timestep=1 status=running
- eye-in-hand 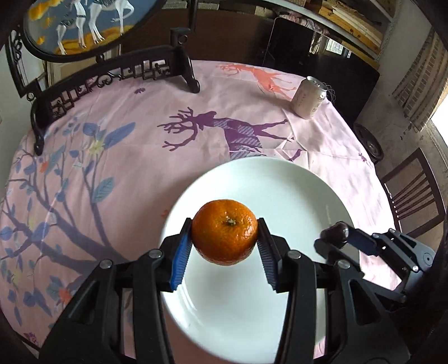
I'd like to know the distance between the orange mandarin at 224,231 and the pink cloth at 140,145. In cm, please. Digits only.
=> 19.9
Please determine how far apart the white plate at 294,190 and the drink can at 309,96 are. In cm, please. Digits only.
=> 22.4
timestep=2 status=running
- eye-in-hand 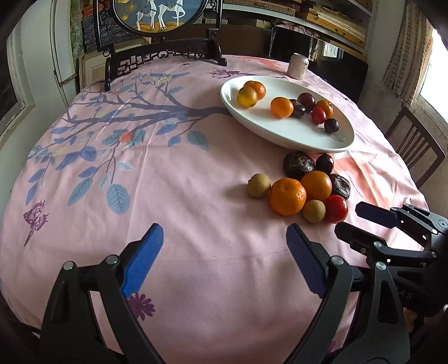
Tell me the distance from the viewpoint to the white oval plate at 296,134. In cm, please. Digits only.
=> 25.1
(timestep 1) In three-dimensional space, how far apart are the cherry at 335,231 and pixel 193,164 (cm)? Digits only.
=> 18.8
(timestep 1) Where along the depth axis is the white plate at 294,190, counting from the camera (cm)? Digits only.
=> 22.5
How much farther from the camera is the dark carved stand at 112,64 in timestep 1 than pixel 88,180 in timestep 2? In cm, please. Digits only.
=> 6.1
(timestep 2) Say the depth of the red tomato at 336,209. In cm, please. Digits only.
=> 15.1
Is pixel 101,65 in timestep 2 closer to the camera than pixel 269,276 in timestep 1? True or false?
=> false
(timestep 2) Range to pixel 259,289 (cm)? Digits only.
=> 11.9
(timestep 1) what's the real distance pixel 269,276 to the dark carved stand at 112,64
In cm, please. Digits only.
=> 39.9
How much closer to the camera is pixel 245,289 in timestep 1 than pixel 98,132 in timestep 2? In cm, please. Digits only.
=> 7.1
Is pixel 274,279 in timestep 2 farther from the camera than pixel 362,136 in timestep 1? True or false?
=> false
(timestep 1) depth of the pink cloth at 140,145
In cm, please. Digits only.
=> 23.1
